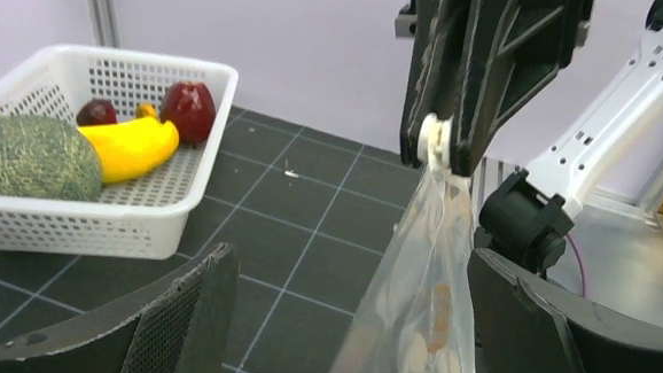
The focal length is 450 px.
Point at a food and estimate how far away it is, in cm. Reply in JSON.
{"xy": [187, 106], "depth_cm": 61.0}
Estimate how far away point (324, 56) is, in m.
0.748
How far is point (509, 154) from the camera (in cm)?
78.5
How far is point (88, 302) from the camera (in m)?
0.436
